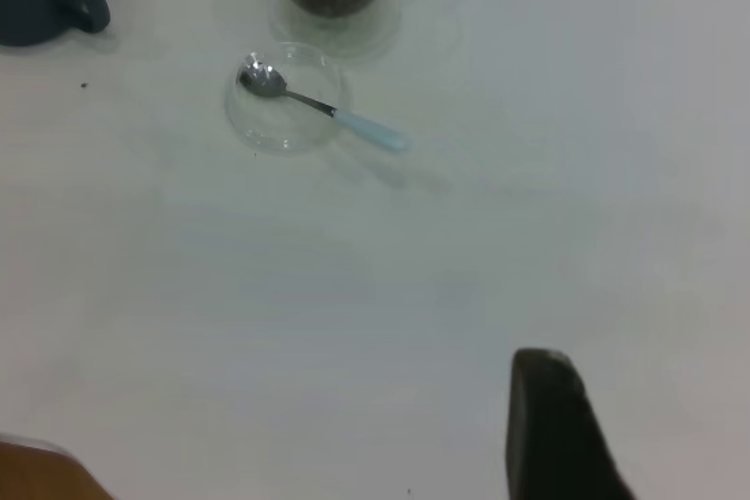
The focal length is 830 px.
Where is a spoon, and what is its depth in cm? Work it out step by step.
Pixel: (260, 78)
Opposite edges: (241, 66), (396, 152)
Apparent size = √((396 - 241)² + (152 - 66)²) = 177 px
Real size ≈ 12.5 cm
Depth = focal length · real size / apparent size = 830 · 12.5 / 177 = 58.6 cm
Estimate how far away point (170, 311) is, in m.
0.48
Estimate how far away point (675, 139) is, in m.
0.56
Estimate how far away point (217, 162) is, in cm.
53.8
